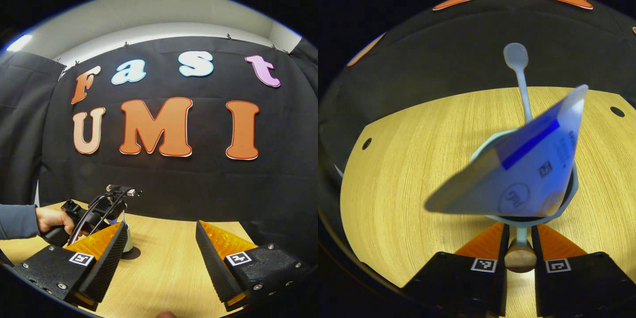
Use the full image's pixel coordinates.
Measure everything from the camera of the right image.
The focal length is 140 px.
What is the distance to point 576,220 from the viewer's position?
15.1cm

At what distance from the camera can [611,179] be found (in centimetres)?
16.2

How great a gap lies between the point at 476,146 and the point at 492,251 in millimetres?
219

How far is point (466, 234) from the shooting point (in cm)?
18.8

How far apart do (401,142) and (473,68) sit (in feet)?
0.97

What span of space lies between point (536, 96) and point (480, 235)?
38.6 cm

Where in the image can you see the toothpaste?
(520, 172)

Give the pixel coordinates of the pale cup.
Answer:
[572,188]

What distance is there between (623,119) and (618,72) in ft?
0.72

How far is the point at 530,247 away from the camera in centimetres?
8.6

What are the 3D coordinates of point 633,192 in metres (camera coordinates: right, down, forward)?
(0.277, 0.074, 0.128)

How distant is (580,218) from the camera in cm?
15.0

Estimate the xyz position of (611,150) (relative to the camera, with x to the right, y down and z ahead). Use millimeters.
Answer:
(268, -23, 191)

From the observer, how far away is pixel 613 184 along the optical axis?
6.09 inches

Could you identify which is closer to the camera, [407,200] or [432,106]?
[407,200]

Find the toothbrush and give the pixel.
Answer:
[520,84]

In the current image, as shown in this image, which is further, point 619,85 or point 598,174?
point 619,85

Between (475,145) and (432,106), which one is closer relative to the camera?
(475,145)

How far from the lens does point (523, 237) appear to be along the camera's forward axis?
10.0 centimetres

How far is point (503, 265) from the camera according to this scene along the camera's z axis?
0.07m
